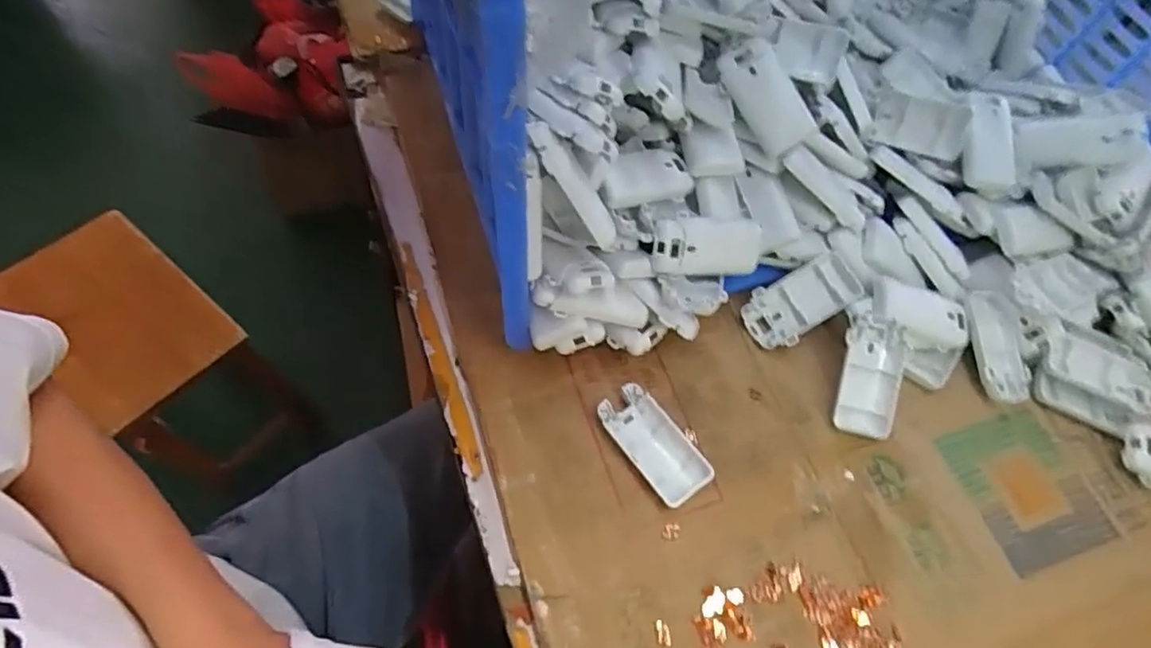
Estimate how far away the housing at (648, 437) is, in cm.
49.2
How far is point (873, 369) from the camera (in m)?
0.505
